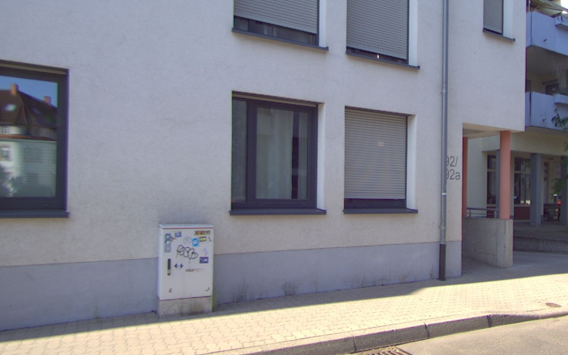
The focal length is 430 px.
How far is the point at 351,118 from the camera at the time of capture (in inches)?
270

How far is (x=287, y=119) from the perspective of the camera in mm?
6730

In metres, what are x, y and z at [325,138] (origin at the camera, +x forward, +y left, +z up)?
(6.43, -0.63, 0.57)

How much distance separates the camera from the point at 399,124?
23.9 feet

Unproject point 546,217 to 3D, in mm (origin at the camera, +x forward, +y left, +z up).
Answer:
(18556, -12097, -1749)

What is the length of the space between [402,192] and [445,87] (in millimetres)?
1983

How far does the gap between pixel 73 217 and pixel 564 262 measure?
9076 mm

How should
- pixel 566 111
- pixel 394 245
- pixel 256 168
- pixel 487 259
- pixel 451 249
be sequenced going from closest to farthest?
1. pixel 256 168
2. pixel 394 245
3. pixel 451 249
4. pixel 487 259
5. pixel 566 111

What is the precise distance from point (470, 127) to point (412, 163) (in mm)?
2611

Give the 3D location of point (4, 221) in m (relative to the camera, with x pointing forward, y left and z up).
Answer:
(4.89, 2.87, -0.45)

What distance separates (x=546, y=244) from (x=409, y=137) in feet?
25.4

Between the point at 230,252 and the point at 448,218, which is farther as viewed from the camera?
the point at 448,218

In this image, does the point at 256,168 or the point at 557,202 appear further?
the point at 557,202

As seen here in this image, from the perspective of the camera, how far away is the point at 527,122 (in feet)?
47.7

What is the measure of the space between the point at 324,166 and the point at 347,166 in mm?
592

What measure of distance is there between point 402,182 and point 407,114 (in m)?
1.13

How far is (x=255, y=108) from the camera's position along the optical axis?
6436 millimetres

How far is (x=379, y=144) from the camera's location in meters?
7.05

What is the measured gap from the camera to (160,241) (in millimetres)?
5172

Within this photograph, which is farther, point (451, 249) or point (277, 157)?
point (451, 249)

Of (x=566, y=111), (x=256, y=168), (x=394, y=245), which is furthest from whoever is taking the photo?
(x=566, y=111)

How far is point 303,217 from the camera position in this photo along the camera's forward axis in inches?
246

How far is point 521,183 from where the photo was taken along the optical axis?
1878 centimetres
